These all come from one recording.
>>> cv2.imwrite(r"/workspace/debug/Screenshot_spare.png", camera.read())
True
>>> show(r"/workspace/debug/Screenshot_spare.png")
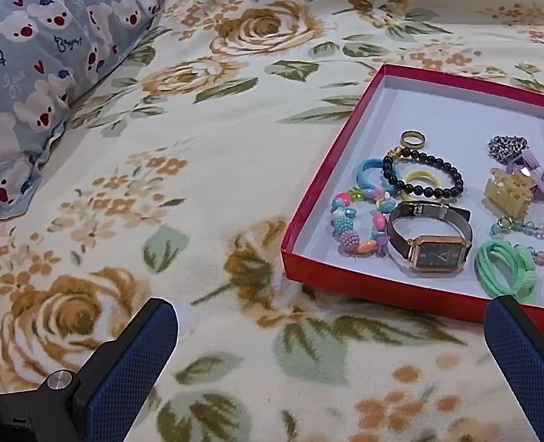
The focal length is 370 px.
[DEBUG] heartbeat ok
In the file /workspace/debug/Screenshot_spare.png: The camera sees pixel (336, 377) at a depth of 17.7 cm.
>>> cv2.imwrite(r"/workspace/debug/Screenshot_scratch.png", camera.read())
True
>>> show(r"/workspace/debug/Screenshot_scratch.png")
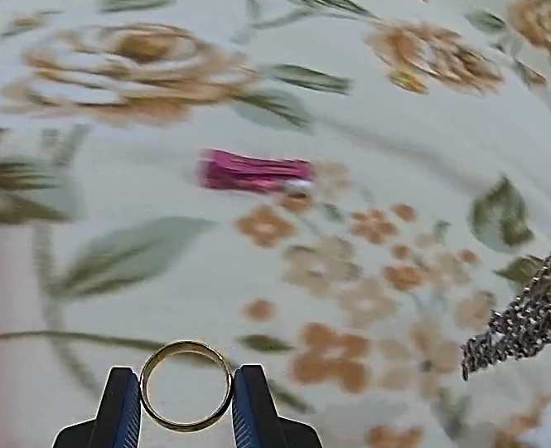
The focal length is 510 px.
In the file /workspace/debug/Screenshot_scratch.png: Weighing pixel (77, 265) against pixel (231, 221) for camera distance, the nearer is pixel (77, 265).
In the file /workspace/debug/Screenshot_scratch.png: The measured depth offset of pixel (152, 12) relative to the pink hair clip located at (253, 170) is 9.0 cm.
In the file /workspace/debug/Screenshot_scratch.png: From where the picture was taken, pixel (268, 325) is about 22.0 cm away.
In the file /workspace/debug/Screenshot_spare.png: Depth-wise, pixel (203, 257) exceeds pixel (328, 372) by 10.3 cm.
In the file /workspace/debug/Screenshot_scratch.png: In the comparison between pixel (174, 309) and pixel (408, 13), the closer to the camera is pixel (174, 309).
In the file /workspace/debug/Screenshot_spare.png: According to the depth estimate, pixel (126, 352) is 8.6 cm from the camera.
